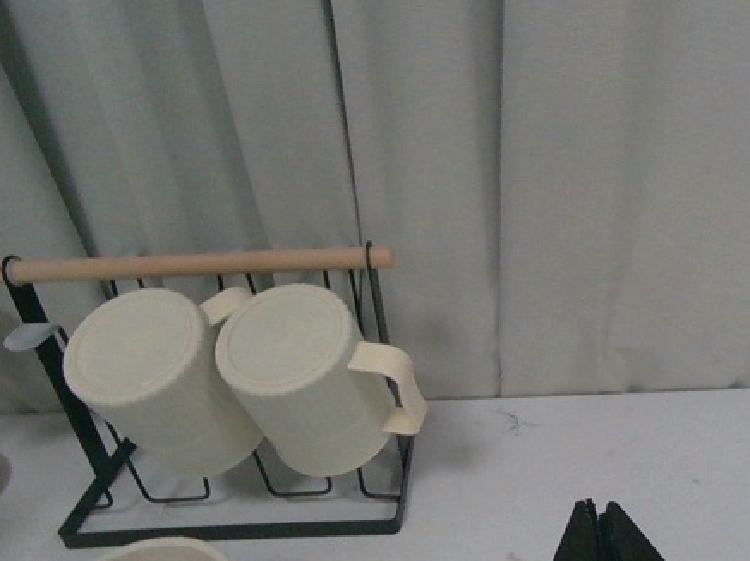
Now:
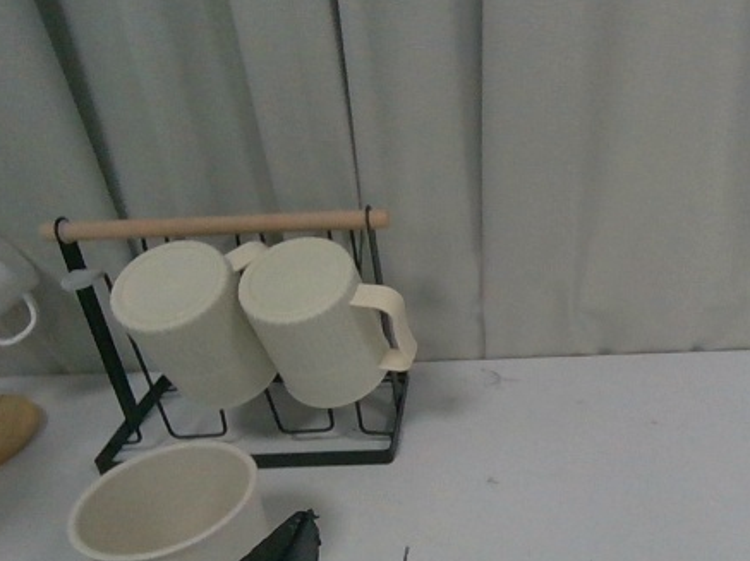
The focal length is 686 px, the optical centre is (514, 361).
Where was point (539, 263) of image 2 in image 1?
[565, 296]
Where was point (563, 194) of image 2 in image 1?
[594, 221]
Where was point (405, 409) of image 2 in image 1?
[413, 462]
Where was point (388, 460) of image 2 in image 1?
[395, 530]
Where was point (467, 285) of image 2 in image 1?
[482, 320]
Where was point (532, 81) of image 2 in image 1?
[561, 93]
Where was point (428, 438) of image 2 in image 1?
[439, 499]
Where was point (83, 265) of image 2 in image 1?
[39, 310]
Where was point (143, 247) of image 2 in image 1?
[108, 290]
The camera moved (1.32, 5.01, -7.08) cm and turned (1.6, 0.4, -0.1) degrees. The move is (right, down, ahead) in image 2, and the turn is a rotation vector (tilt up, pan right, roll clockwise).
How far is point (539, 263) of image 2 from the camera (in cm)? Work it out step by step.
Match in image 1: (565, 296)
Lens distortion: small
Without the rotation = (565, 296) rotated by (-1.6, -0.4, 0.1) degrees = (560, 315)
Disparity in y = 315 - 263 = 52 px
Pixels from centre = 315 - 361 = -46 px
Depth = (focal length * move down - pixels from centre * move ahead) / disparity = (686 * 5.01 - (-46) * (-7.08)) / 52 = (3436.86 - 325.68) / 52 = 3111.18 / 52 = 59.8 cm
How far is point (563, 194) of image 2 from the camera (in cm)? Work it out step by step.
Match in image 1: (594, 221)
Lens distortion: small
Without the rotation = (594, 221) rotated by (-1.6, -0.4, 0.1) degrees = (589, 241)
Disparity in y = 241 - 194 = 47 px
Pixels from centre = 241 - 361 = -120 px
Depth = (focal length * move down - pixels from centre * move ahead) / disparity = (686 * 5.01 - (-120) * (-7.08)) / 47 = (3436.86 - 849.6) / 47 = 2587.26 / 47 = 55.0 cm
